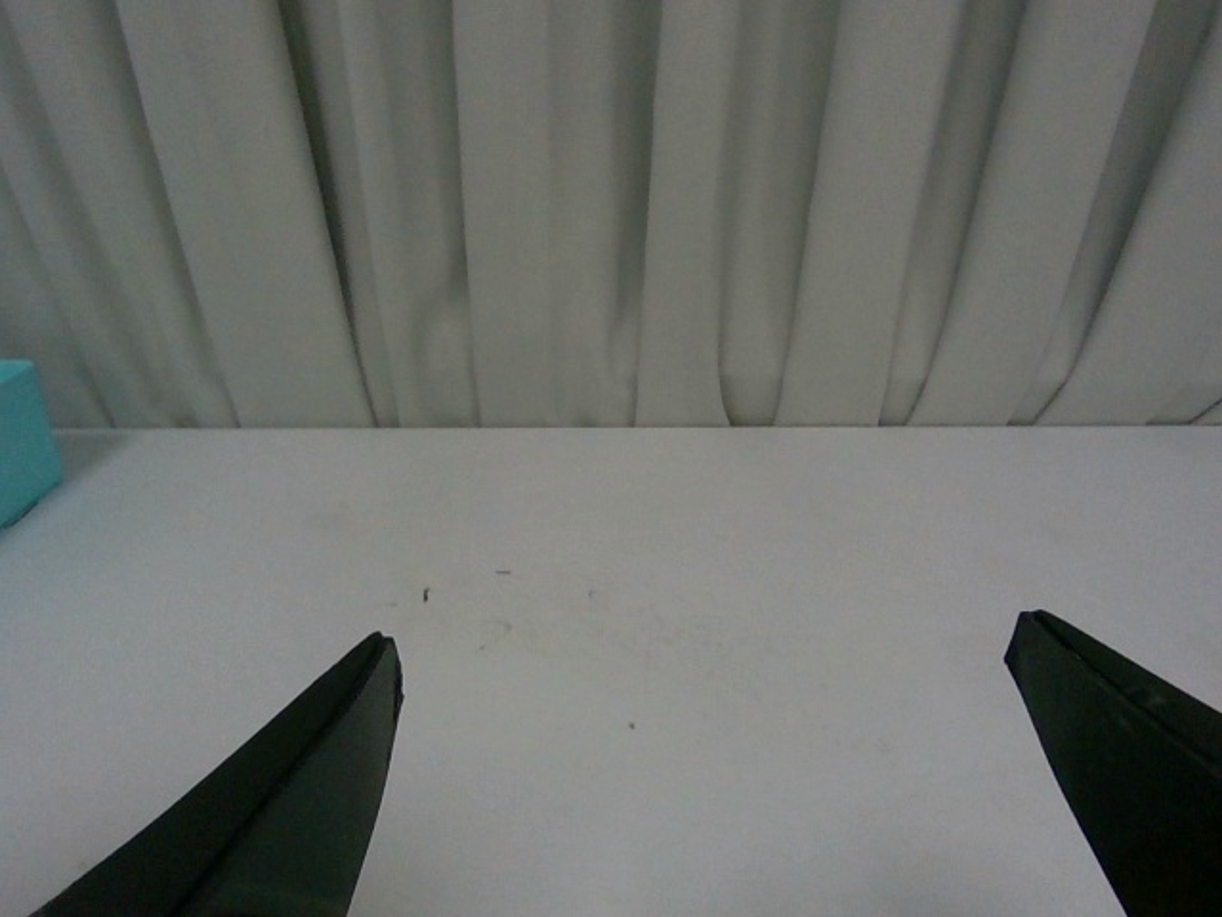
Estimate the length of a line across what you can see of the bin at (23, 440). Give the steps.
Real size ~ 11.1 cm
Edge pixels: (31, 363), (31, 507)
Apparent size = 507 - 363 = 144 px
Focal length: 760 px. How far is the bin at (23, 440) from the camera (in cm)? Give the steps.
Distance from the camera = focal length * real size / apparent size = 760 * 11.1 / 144 = 58.6 cm
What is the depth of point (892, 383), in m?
0.65
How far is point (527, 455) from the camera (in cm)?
66.0
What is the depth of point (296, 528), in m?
0.56
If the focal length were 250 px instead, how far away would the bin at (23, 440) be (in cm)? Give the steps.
Distance from the camera = focal length * real size / apparent size = 250 * 11.1 / 144 = 19.3 cm
